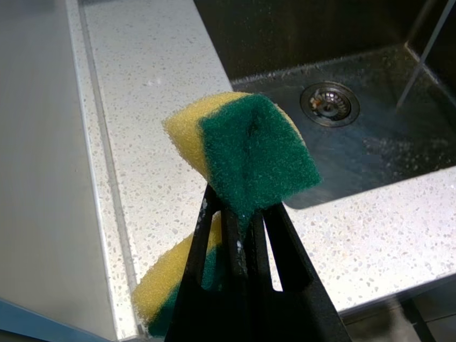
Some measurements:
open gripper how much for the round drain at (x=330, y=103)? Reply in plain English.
A grasp on the round drain at (x=330, y=103) requires a jaw opening of about 11 cm.
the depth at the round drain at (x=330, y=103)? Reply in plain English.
In this image, the depth of the round drain at (x=330, y=103) is roughly 68 cm.
